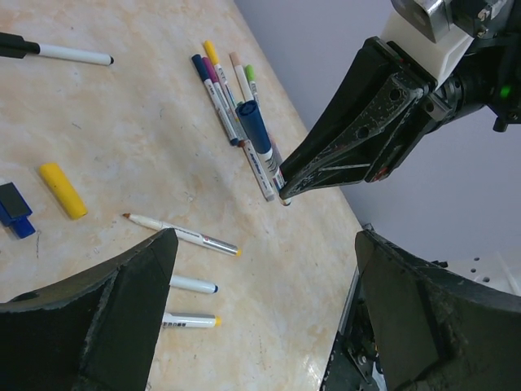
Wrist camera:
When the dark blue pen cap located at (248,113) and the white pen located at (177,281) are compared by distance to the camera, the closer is the dark blue pen cap.
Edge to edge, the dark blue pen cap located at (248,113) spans 1.1 centimetres.
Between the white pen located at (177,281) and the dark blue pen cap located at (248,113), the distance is 16.4 centimetres.
